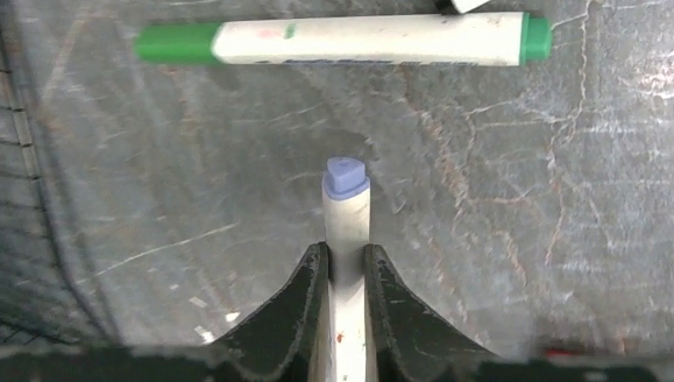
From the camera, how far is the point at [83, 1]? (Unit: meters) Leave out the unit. 0.171
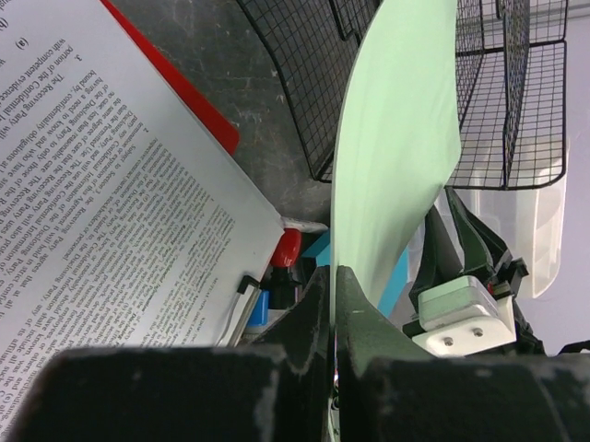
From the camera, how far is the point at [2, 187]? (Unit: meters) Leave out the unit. 0.182
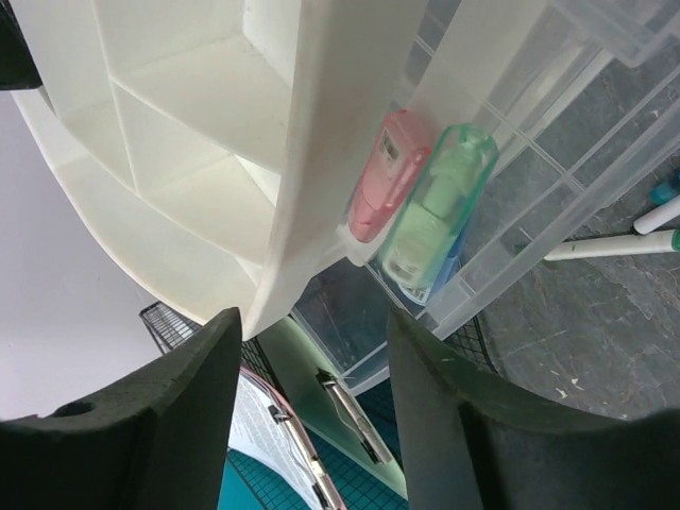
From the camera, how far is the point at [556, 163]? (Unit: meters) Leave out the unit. 0.312
